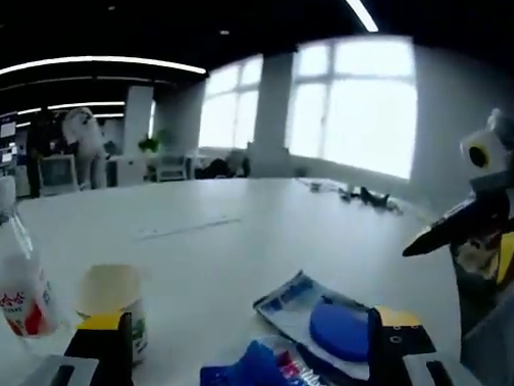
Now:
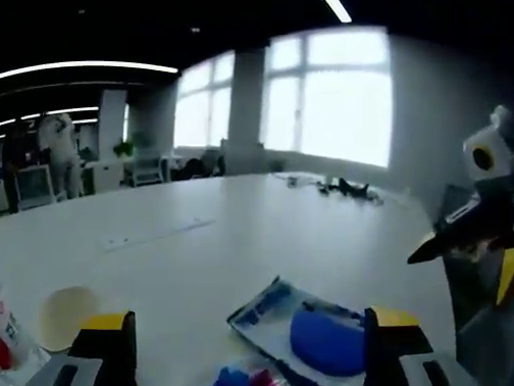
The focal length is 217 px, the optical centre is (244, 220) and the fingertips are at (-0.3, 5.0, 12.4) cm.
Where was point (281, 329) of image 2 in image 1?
[303, 317]
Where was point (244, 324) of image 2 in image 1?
[269, 309]
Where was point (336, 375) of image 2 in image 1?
[349, 360]
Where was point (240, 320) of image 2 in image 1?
[265, 306]
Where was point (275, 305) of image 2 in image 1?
[298, 296]
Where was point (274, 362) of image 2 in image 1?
[295, 344]
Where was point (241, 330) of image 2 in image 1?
[266, 315]
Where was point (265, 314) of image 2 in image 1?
[289, 302]
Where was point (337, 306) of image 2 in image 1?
[354, 302]
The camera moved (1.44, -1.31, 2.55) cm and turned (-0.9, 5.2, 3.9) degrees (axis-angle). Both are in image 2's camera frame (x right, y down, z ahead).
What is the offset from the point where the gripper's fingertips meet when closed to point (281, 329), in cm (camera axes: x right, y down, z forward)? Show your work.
Match in image 1: (303, 317)
Lens distortion: too large to triangulate
Depth by eye ≈ 21.9 cm
Right of the camera ≈ 4.2 cm
Down from the camera ≈ 12.1 cm
From the fingertips = (right, down, depth) - fingertips = (4.2, 12.1, 21.9) - (-0.3, 5.0, 12.4) = (4.5, 7.1, 9.5) cm
Would the fingertips close on that exact spot? no
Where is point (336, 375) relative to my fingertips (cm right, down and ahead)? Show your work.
Match in image 1: (349, 360)
Lens distortion: too large to triangulate
Depth by eye ≈ 15.1 cm
Right of the camera ≈ 8.6 cm
Down from the camera ≈ 14.4 cm
From the fingertips = (right, down, depth) - fingertips = (8.6, 14.4, 15.1) - (-0.3, 5.0, 12.4) = (8.9, 9.4, 2.7) cm
Would the fingertips close on that exact spot? no
